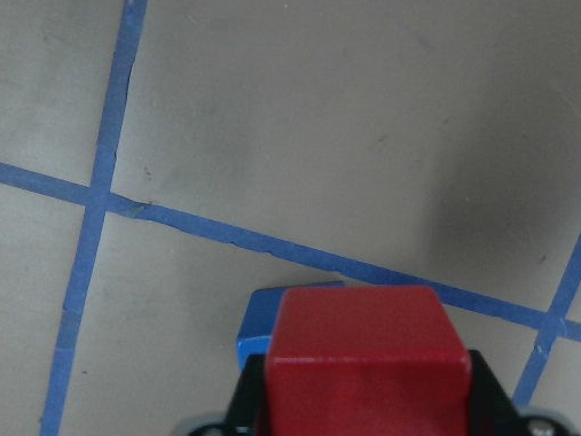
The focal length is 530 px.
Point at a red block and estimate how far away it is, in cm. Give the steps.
Pixel: (369, 368)
Opposite edges: (266, 375), (470, 375)
Span in pixels = 470 − 266 = 204 px
Actual span ≈ 5.0 cm
Distance = focal length × actual span / span in pixels = 530 × 5.0 / 204 = 13.0 cm
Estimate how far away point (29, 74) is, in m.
0.246
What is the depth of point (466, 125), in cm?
25.1
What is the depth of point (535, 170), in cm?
25.6
